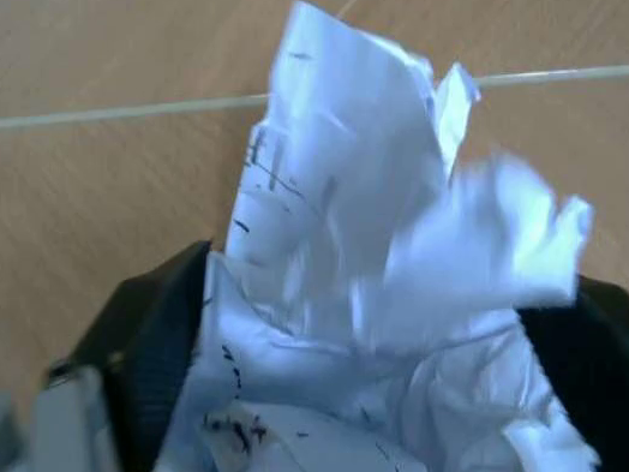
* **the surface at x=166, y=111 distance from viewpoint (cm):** 17.7
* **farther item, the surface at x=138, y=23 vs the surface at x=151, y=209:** surface at x=138, y=23
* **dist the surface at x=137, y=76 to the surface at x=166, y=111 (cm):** 2.2
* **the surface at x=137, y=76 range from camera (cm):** 18.3
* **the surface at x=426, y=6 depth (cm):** 18.8
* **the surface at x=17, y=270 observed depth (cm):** 15.9
